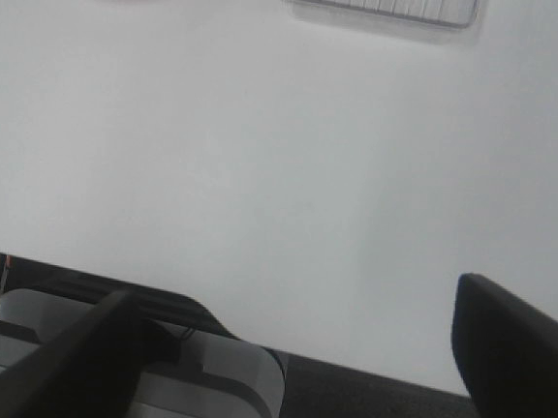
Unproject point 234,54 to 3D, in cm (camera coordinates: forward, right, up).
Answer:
(37.7, -3.5, 12.1)

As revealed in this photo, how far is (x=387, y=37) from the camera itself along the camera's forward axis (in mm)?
363

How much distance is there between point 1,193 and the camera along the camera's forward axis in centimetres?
39.9

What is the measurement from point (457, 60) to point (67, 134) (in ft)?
1.015

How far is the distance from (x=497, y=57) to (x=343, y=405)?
1.123m

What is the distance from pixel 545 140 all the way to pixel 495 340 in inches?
12.04

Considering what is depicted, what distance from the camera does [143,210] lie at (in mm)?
386

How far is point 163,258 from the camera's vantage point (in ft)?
1.261

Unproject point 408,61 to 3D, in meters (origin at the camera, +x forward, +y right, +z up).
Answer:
(0.363, 0.098, 0.112)

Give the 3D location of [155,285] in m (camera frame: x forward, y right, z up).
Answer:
(0.385, -0.097, -0.060)

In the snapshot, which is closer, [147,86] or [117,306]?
[117,306]

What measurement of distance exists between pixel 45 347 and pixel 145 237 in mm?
300

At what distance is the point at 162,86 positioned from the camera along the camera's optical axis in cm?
38.4

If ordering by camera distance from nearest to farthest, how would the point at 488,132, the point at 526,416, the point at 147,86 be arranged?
the point at 526,416, the point at 488,132, the point at 147,86

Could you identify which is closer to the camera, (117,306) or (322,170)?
(117,306)

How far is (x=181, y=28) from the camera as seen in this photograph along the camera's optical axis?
382mm

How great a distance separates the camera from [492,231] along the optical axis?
1.171ft

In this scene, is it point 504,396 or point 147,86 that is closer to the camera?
point 504,396

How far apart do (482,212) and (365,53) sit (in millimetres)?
148

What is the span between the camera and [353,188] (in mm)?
368

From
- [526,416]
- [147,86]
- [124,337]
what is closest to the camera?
[526,416]

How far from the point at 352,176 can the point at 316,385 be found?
1047 mm

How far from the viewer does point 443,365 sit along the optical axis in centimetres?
36.1
